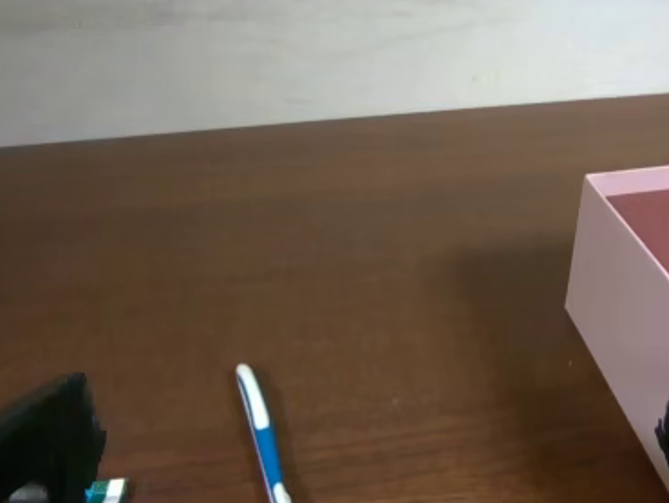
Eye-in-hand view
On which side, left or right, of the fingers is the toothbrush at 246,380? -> Left.
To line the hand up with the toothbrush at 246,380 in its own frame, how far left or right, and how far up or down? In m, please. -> 0.072m left, 0.149m down.
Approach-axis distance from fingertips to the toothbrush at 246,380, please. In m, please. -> About 0.160m.
